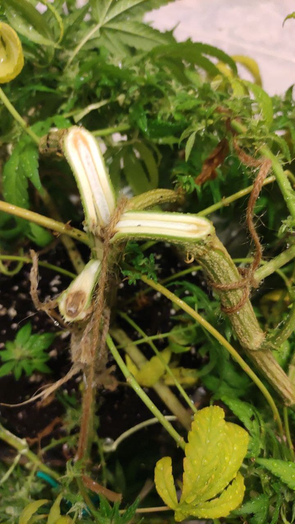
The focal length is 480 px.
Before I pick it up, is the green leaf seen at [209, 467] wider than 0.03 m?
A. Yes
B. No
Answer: A
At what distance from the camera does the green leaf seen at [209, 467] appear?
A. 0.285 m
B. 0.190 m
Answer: A
